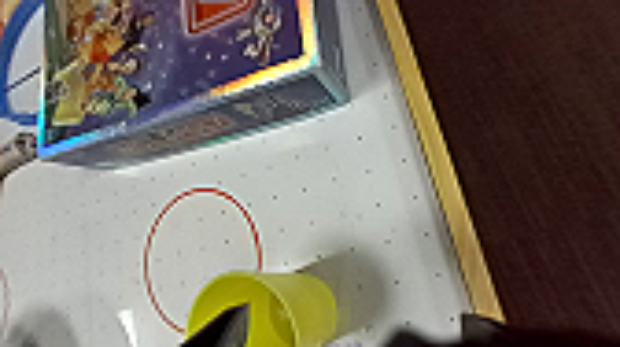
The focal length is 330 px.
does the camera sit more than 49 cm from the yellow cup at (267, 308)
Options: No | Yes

No

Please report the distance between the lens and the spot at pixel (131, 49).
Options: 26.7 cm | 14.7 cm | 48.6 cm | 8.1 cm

26.7 cm

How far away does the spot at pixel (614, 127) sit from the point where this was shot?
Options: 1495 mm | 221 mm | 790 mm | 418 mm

790 mm

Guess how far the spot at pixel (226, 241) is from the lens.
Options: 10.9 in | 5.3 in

10.9 in

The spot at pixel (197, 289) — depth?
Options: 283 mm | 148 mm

283 mm

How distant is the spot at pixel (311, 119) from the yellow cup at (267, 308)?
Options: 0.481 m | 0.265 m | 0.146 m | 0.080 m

0.146 m

